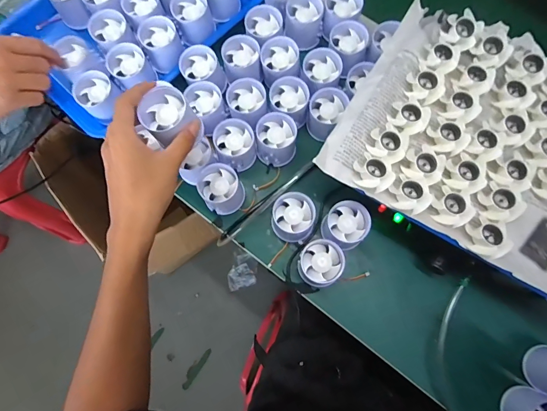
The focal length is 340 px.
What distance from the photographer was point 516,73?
401 mm

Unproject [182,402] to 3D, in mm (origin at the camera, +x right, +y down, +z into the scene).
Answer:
(-289, 626, 1065)

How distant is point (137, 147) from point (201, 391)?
1.007 meters

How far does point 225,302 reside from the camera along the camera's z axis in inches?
44.97

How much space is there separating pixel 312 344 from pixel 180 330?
725 millimetres

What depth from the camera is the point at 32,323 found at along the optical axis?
173.0 cm

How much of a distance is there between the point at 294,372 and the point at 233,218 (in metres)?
0.266

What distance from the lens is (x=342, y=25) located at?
48.6 cm

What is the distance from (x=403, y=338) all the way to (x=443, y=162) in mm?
222

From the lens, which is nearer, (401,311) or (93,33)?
(401,311)

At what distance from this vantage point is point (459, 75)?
0.408m

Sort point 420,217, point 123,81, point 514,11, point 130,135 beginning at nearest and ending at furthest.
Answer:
1. point 130,135
2. point 420,217
3. point 123,81
4. point 514,11

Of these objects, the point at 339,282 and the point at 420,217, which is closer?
the point at 420,217

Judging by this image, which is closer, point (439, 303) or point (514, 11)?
point (439, 303)

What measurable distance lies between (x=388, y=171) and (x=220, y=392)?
3.271 ft

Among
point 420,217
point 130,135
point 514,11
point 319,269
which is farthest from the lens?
point 514,11

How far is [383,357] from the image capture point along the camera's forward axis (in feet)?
1.375

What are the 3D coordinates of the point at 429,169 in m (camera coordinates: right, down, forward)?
(0.171, -0.038, 0.380)

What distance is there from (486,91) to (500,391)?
0.358 meters

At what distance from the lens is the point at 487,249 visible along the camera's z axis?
345mm

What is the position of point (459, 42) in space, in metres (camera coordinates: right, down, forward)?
(0.219, -0.192, 0.413)

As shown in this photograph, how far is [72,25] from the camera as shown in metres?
0.533

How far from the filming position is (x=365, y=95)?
40.5 cm
